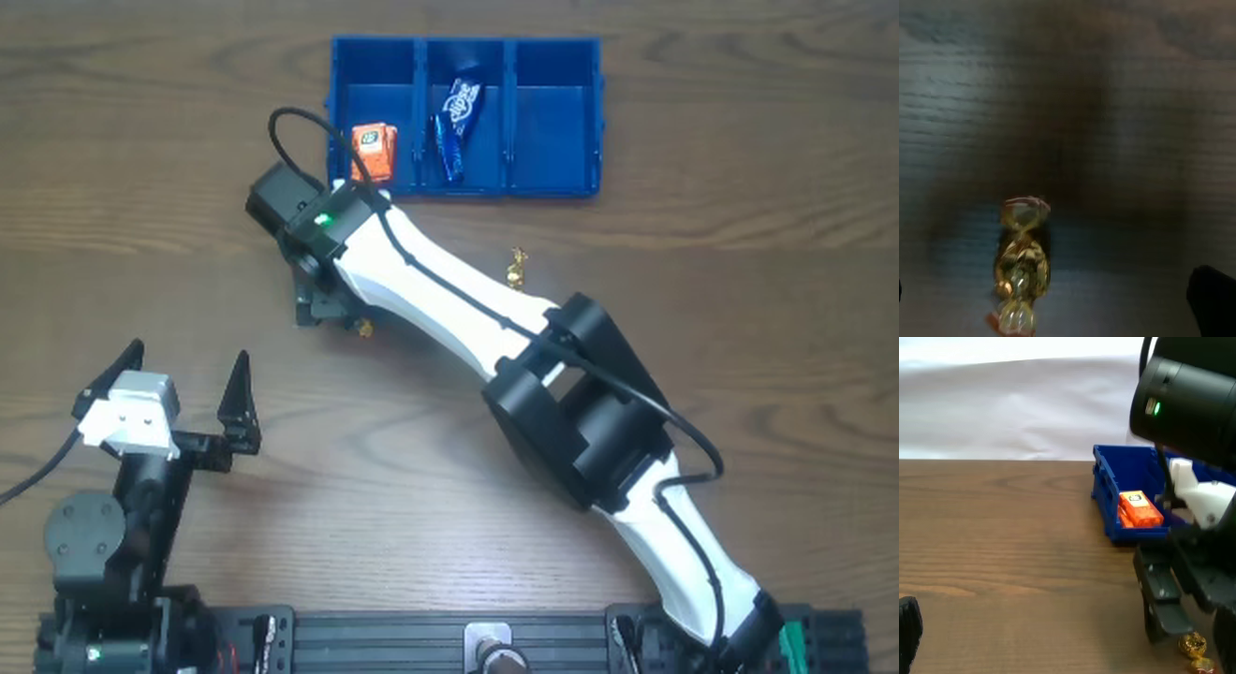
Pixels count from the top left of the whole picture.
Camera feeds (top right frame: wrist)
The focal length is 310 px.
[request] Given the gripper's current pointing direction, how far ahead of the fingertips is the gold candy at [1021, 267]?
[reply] 0.6 centimeters
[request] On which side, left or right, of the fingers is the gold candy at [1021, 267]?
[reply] Left
